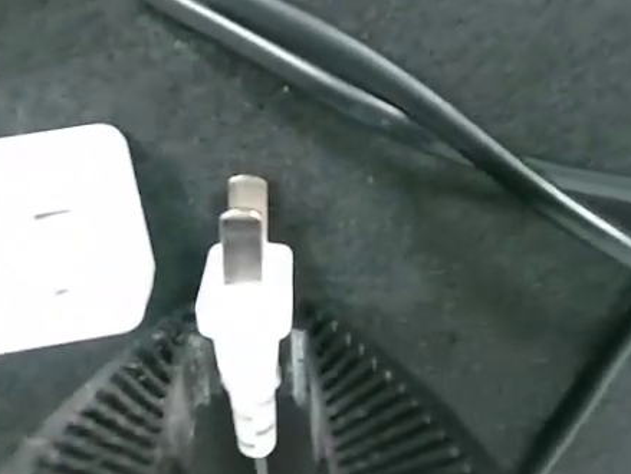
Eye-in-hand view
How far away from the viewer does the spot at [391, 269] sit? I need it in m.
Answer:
0.123 m
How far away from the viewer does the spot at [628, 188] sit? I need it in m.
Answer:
0.116 m
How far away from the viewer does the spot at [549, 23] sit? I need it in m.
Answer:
0.110 m
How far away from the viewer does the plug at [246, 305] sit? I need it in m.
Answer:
0.105 m
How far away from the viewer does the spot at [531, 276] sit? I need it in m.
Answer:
0.128 m
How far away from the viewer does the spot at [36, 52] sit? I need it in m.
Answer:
0.100 m
